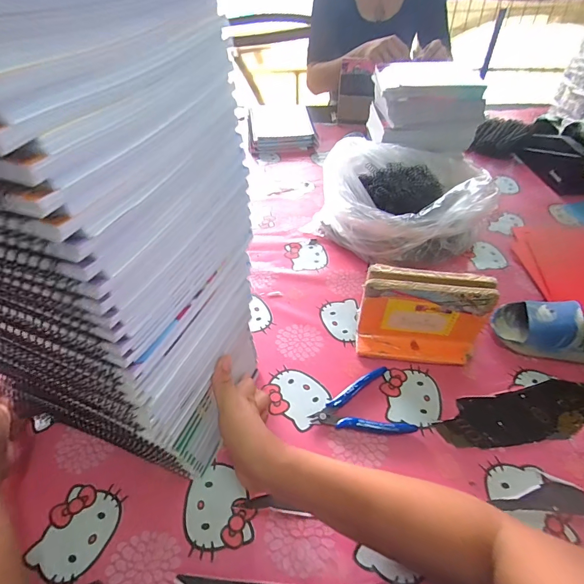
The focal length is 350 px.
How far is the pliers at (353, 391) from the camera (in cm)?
42.8
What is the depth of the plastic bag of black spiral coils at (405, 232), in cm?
62.4
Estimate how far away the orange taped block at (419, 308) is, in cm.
46.3
